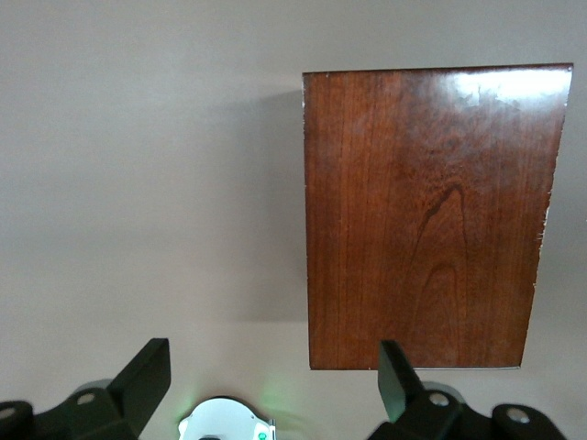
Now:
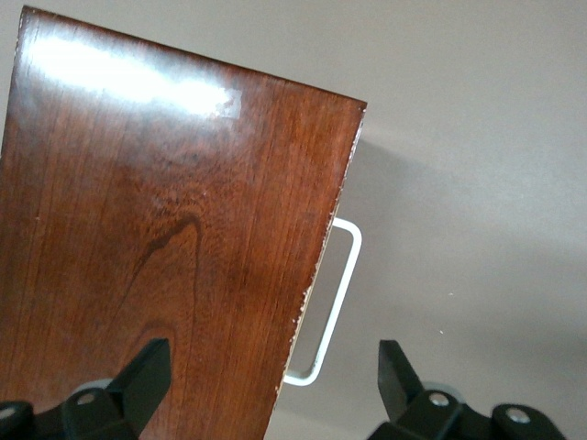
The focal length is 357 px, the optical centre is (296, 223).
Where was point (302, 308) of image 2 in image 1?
[544, 223]
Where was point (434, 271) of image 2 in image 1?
[571, 174]
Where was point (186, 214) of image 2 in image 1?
[450, 184]
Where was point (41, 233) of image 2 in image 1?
[345, 230]
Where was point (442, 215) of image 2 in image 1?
[570, 126]
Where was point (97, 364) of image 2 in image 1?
[400, 307]
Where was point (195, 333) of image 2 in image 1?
[469, 264]
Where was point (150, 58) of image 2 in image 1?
[405, 81]
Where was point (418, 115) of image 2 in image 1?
[535, 49]
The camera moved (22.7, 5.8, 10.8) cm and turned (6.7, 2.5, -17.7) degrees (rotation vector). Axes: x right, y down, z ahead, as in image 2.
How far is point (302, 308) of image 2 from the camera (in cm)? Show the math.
Same point in image 1: (544, 223)
Lens distortion: small
Corrected for the turn = (544, 223) rotated by (-6.7, -2.5, 17.7) degrees = (508, 336)
Disparity in x = 508 − 302 = 206 px
Pixels from centre = 508 − 296 = 212 px
Depth = (focal length × move right − pixels from centre × move ahead) ÷ disparity = (357 × 22.7 − 212 × 10.8) ÷ 206 = (8103.9 − 2289.6) ÷ 206 = 5814.3 ÷ 206 = 28.2 cm
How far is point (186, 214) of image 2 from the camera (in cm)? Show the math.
Same point in image 1: (450, 184)
Lens distortion: small
Corrected for the turn = (450, 184) rotated by (-6.7, -2.5, 17.7) degrees = (430, 271)
Disparity in x = 430 − 186 = 244 px
Pixels from centre = 430 − 296 = 134 px
Depth = (focal length × move right − pixels from centre × move ahead) ÷ disparity = (357 × 22.7 − 134 × 10.8) ÷ 244 = (8103.9 − 1447.2) ÷ 244 = 6656.7 ÷ 244 = 27.3 cm
